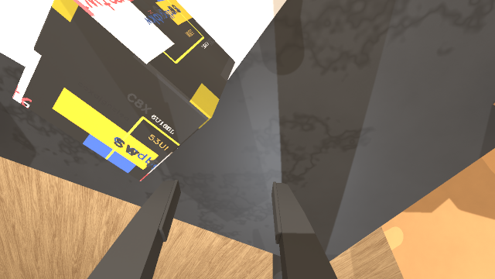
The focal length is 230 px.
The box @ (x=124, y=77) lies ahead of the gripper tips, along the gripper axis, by 1.8 centimetres.
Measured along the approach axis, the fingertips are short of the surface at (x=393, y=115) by 9.4 centimetres.
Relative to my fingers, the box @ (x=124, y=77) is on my left.
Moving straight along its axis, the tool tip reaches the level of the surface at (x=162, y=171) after 10.8 centimetres.
